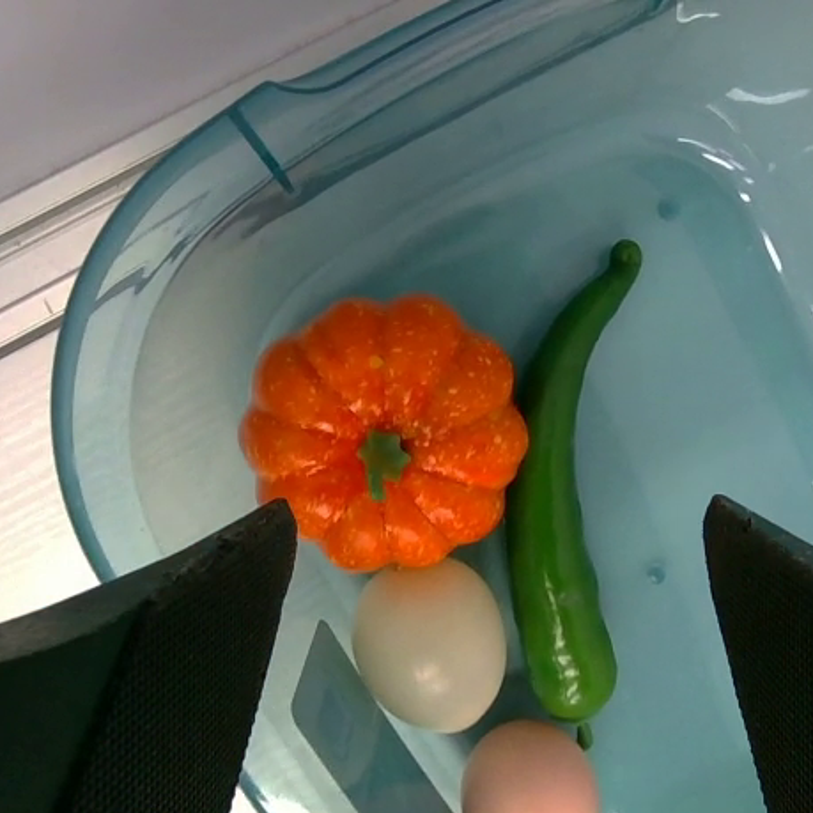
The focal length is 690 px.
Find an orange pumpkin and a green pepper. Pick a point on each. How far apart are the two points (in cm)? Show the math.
Orange pumpkin: pixel (385, 434), depth ≈ 18.3 cm
Green pepper: pixel (557, 532), depth ≈ 22.2 cm
Gap in the image plane ≈ 5.8 cm
Depth gap = 22.2 − 18.3 = 3.9 cm
Total distance = √(gap in the image plane² + depth gap²) = √(5.8² + 3.9²) = 7.0 cm
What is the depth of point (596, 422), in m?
0.24
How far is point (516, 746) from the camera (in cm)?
22.6
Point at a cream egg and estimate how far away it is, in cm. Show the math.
Position in the image: (431, 643)
Edges: (354, 663), (504, 636)
Size in the image = √((504 − 354)² + (663 − 636)²) = 152 px
Actual size ≈ 4.6 cm
Depth = focal length × actual size / size in the image = 690 × 4.6 / 152 = 20.9 cm
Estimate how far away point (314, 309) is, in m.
0.22
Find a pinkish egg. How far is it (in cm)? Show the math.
Position in the image: (530, 792)
Edges: (463, 784), (596, 784)
Size in the image = 596 − 463 = 133 px
Actual size ≈ 4.5 cm
Depth = focal length × actual size / size in the image = 690 × 4.5 / 133 = 23.3 cm
